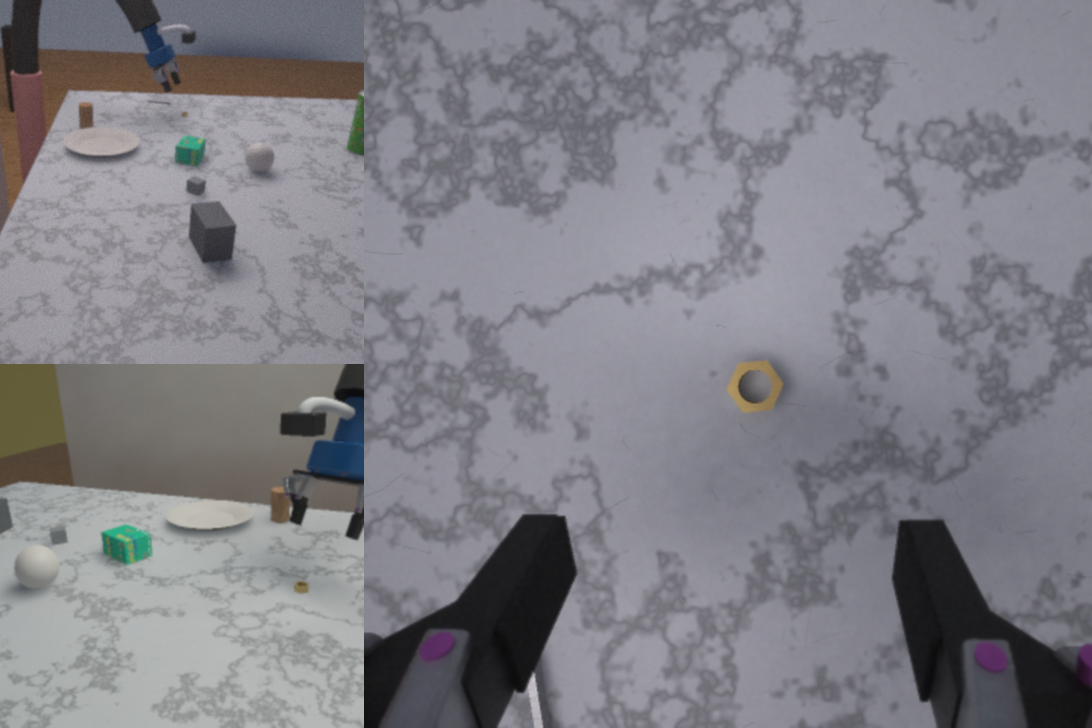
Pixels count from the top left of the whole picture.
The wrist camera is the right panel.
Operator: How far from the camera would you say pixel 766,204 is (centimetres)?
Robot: 18.3 cm
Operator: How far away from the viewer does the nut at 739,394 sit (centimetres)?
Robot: 17.3 cm
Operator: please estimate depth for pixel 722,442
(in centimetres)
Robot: 18.2 cm
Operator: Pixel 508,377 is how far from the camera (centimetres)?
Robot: 19.0 cm
